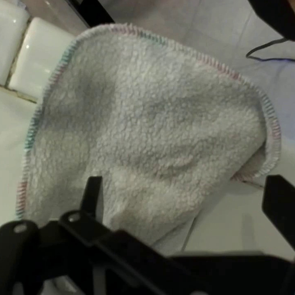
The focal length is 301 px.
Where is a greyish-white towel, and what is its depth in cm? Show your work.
Position in the image: (148, 119)
Edge pixels: (34, 113), (274, 168)
Apparent size = sqrt((274 - 34)^2 + (168 - 113)^2) = 246 px
Physical size: about 14.7 cm
Distance from the camera = focal length * physical size / apparent size = 301 * 14.7 / 246 = 18.0 cm
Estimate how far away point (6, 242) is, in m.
0.10
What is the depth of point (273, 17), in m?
0.34
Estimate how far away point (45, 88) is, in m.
0.15
